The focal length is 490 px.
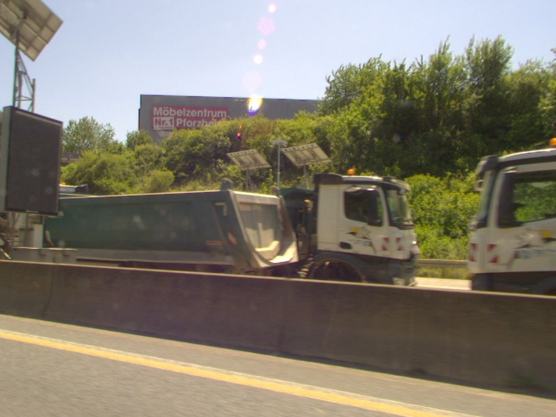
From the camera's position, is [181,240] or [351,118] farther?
[351,118]

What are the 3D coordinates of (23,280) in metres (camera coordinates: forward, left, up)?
(7.71, 4.25, -1.15)

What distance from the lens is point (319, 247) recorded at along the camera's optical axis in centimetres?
1207

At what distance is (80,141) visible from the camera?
6473 centimetres

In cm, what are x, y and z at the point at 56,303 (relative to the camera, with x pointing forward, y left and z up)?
(724, 344, -143)

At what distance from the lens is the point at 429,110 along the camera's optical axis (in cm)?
3593

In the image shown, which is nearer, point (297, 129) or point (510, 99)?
point (510, 99)

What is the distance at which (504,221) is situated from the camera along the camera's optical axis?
308 inches

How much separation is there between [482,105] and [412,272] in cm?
2412

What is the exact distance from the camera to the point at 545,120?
3129cm

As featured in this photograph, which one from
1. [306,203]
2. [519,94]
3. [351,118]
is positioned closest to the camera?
[306,203]

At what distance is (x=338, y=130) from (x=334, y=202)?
2653 centimetres

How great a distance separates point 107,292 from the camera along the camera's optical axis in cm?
695

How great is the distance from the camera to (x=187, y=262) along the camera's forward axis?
34.0ft

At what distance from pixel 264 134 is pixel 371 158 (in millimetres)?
10412

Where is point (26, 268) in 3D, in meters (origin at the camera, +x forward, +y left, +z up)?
(7.72, 4.20, -0.96)

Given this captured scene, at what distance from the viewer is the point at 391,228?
37.7 feet

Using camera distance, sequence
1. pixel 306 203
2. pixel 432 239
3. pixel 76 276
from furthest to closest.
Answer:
pixel 432 239 > pixel 306 203 > pixel 76 276

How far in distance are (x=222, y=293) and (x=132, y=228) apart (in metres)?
5.56

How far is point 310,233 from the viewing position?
13.3 m

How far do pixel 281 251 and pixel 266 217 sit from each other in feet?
3.07

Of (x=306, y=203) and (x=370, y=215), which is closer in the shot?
(x=370, y=215)

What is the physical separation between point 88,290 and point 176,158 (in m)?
37.9
